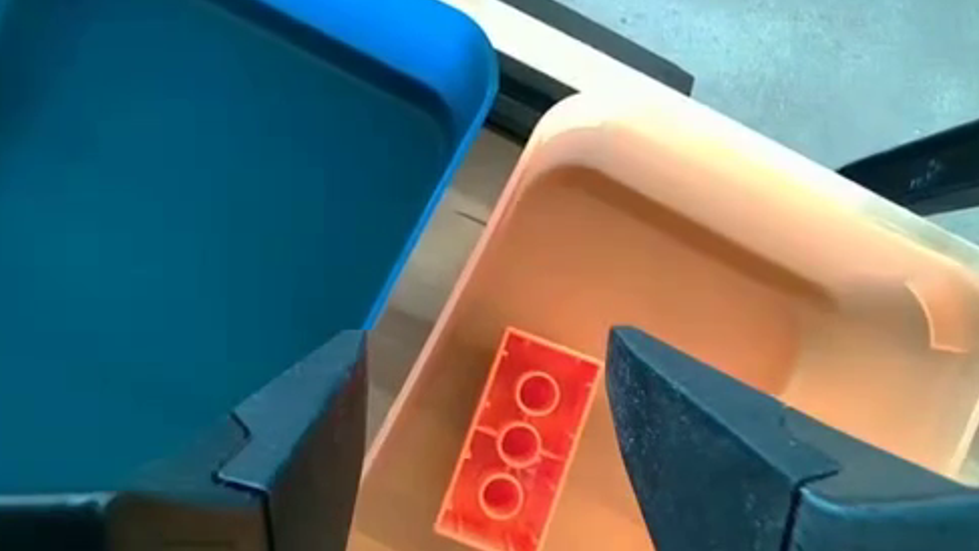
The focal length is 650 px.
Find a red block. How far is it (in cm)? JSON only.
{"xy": [543, 381], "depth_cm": 20.3}
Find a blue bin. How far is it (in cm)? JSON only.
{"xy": [131, 111], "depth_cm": 23.3}
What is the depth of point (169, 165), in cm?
23.1
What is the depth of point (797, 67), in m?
1.217
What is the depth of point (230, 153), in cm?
23.1
